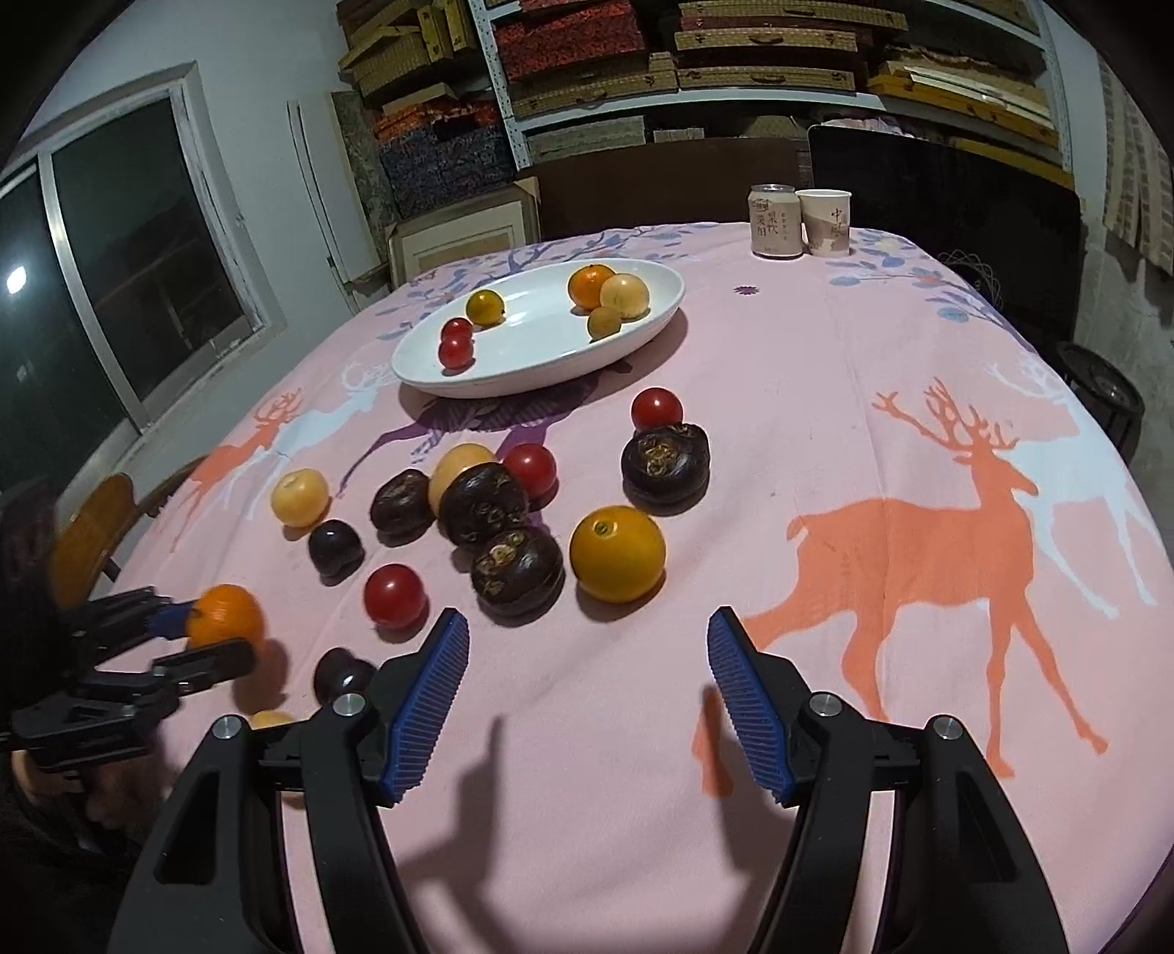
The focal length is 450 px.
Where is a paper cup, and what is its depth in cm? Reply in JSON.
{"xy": [826, 222], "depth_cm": 41.2}
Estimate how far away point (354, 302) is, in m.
1.438
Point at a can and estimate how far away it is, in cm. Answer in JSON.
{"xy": [776, 220], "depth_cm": 42.3}
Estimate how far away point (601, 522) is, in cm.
16.6
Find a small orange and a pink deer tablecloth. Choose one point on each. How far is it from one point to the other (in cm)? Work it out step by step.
Small orange: pixel (618, 553), depth ≈ 16.3 cm
Pink deer tablecloth: pixel (916, 368), depth ≈ 24.8 cm
Offset in the image plane ≈ 24.7 cm
Depth offset = 24.8 - 16.3 = 8.5 cm
Straight-line distance = sqrt(offset in the image plane^2 + depth offset^2) = sqrt(24.7^2 + 8.5^2) = 26.1 cm
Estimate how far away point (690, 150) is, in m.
1.027
